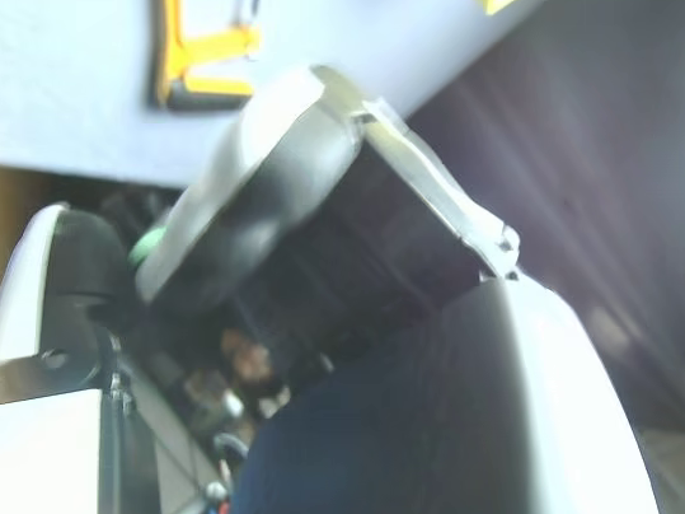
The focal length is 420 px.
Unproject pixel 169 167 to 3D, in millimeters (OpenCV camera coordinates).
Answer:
(-175, -90, 435)

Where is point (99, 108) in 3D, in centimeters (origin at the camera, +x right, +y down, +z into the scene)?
(-17.7, -10.8, 31.4)

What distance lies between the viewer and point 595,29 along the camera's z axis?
2.063ft

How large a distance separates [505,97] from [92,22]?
66.6 centimetres

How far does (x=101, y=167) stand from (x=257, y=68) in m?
0.162

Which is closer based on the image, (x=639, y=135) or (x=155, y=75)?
(x=155, y=75)

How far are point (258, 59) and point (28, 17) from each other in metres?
0.185

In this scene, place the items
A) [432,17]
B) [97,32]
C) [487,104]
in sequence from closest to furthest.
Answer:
[97,32], [432,17], [487,104]

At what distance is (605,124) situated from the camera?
26.48 inches

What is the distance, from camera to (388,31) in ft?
1.564

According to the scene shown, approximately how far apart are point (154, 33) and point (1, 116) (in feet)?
0.357

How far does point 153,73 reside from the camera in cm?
32.0

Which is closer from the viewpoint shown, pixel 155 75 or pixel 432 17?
pixel 155 75

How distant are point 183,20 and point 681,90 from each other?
2.145 feet

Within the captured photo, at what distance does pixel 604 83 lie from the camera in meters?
0.649

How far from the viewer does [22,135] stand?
0.941ft

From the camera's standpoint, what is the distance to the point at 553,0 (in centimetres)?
65.5

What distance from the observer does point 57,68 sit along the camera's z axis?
0.867 ft

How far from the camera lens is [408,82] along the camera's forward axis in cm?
63.9

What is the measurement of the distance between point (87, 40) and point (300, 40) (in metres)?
0.188

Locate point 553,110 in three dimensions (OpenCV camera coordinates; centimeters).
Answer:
(35.1, -24.4, 70.9)

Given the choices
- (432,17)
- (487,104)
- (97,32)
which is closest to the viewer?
(97,32)

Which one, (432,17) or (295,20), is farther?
(432,17)
